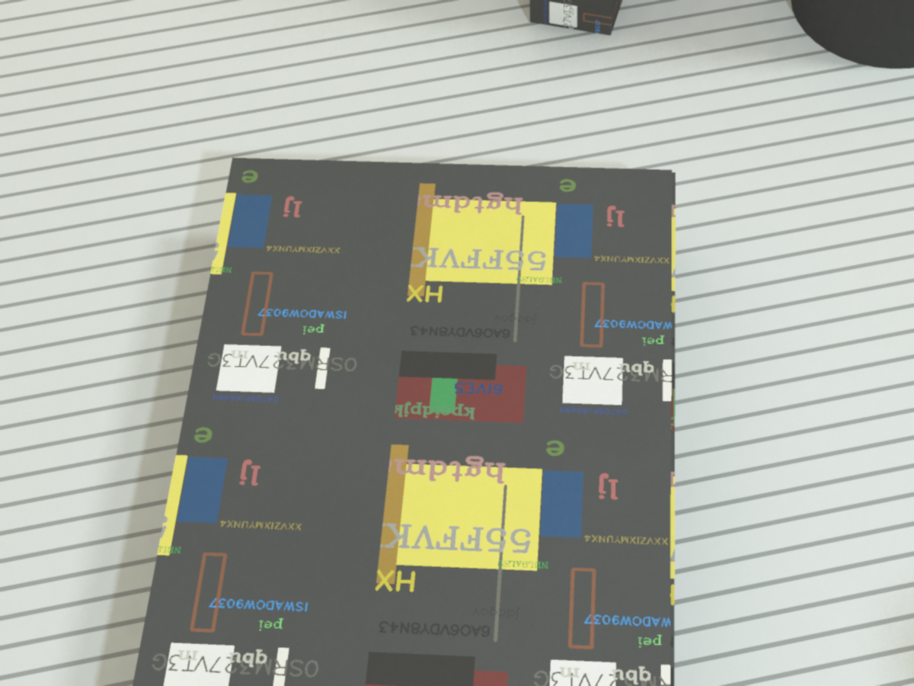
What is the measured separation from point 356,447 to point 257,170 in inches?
3.84

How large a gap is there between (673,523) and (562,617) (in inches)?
1.46

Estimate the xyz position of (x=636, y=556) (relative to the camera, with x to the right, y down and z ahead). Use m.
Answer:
(0.042, 0.050, 0.466)

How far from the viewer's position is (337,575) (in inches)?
18.32

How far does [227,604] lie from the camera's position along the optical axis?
462 mm

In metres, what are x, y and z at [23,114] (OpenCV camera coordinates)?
(-0.131, -0.069, 0.606)

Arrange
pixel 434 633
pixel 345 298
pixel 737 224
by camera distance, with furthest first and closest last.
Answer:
pixel 737 224
pixel 345 298
pixel 434 633

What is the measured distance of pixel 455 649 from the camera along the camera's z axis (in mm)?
452

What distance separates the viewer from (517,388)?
49.7cm

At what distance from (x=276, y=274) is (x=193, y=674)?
0.118 metres

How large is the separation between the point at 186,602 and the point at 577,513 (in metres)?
0.094

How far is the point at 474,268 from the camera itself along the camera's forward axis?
1.712ft

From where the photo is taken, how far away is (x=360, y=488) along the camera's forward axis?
48.0 centimetres

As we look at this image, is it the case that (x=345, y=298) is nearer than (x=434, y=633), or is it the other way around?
(x=434, y=633)

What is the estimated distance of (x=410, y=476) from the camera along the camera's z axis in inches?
18.98

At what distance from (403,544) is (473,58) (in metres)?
0.198

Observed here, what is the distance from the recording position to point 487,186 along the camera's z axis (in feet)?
1.771

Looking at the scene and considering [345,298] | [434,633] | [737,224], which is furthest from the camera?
[737,224]

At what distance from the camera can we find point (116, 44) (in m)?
0.624

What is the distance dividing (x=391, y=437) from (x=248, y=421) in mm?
36

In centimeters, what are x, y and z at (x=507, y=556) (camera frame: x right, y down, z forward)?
(1.2, 5.0, 46.7)

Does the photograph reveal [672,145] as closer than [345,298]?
No
